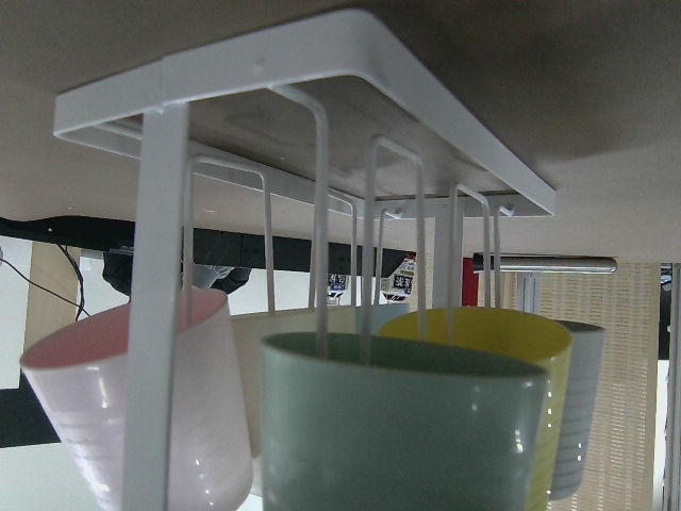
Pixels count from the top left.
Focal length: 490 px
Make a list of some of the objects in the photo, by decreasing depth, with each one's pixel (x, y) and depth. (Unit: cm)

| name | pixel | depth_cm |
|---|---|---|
| beige plastic cup | [250, 330] | 21.7 |
| yellow plastic cup | [541, 341] | 19.8 |
| white metal cup rack | [142, 113] | 18.0 |
| beige plastic cup | [77, 373] | 15.5 |
| beige plastic cup | [421, 426] | 10.2 |

